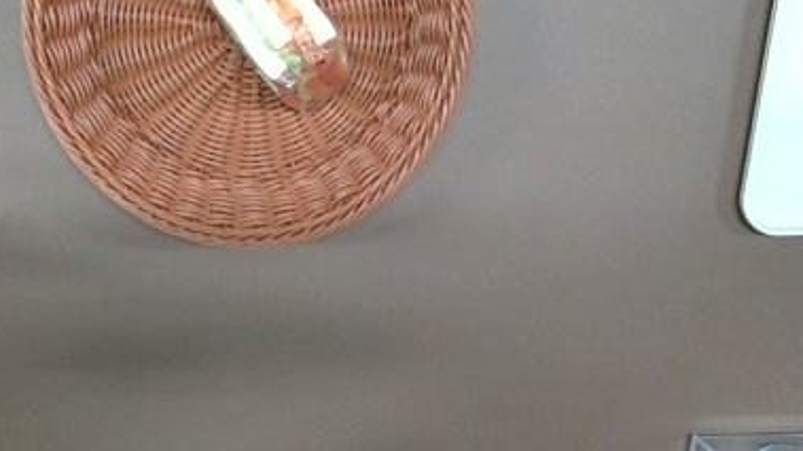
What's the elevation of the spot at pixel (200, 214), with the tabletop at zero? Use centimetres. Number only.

4.3

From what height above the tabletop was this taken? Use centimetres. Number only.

61.4

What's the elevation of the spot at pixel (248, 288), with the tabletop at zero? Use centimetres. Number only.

0.0

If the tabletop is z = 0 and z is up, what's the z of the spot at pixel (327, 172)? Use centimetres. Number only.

2.4

